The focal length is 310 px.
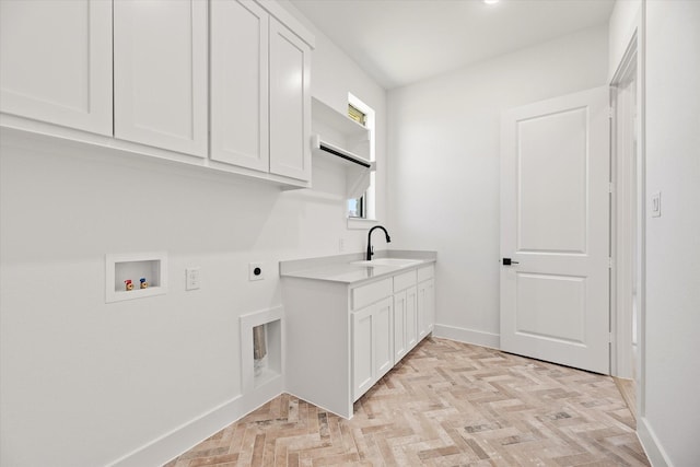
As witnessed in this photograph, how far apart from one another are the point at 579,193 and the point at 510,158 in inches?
25.4

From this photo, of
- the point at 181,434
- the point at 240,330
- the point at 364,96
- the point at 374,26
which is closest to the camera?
the point at 181,434

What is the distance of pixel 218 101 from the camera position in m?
1.52

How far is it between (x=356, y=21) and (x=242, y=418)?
3085mm

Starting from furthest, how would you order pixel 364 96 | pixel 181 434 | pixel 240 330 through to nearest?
pixel 364 96 → pixel 240 330 → pixel 181 434

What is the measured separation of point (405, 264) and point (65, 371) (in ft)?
7.67

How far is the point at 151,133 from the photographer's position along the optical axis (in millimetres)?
1262

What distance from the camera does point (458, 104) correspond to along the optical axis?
10.9 ft

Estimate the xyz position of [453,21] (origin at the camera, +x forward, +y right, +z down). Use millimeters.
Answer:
(2588, 866, -1777)

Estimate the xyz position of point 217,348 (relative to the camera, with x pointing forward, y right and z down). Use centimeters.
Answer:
(181, -78, 67)

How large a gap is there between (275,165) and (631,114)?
276cm

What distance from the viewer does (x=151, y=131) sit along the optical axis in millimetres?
1262

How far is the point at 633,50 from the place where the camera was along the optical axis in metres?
1.99

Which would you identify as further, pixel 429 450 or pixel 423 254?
pixel 423 254

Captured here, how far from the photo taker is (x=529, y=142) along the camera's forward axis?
2834 millimetres

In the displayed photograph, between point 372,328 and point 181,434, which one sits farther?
point 372,328

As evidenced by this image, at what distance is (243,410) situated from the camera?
1942 millimetres

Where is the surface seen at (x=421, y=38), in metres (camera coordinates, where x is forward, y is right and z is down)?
(2.81, 0.65, -1.77)

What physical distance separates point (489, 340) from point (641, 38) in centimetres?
258

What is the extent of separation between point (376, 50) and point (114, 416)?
10.9ft

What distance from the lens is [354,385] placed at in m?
1.95

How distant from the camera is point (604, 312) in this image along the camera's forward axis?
2.51 meters

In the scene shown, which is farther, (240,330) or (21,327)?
(240,330)
